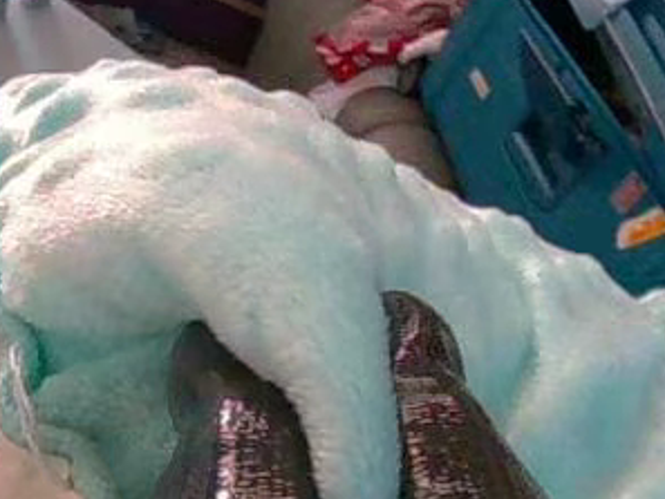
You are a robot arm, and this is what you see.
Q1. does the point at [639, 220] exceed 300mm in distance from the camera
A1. yep

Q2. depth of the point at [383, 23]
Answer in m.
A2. 1.161m

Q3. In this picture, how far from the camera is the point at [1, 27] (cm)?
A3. 107.9cm

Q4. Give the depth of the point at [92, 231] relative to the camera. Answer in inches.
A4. 3.6in

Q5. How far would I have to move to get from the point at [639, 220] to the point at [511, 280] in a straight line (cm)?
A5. 67.1cm

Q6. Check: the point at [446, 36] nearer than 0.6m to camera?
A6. nope

